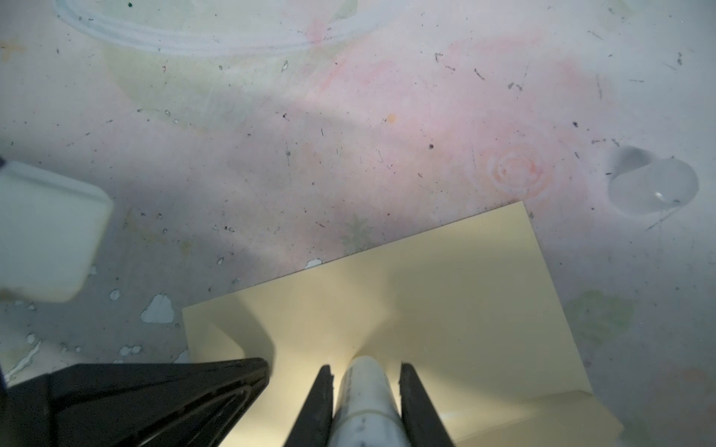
Distance to the surface at x=257, y=171 exceeds distance to the surface at x=253, y=372 by how much (millimetres)? -> Approximately 38 millimetres
Does the surface at x=163, y=375 fall at a range of less than 200 millimetres from the camera? (yes/no) -> Yes
Now find how far the surface at x=112, y=158 is from the surface at x=163, y=375. (in millimetres) -> Approximately 154 millimetres
Distance from the surface at x=171, y=82 to the surface at x=134, y=154 (millimetres)? -> Approximately 55 millimetres
What's the z-distance of the surface at x=171, y=82 from the camera (millimetres)? -> Approximately 183 millimetres
How far off is the surface at x=612, y=179 from whoever took this picture (millimetres)? -> Approximately 160 millimetres
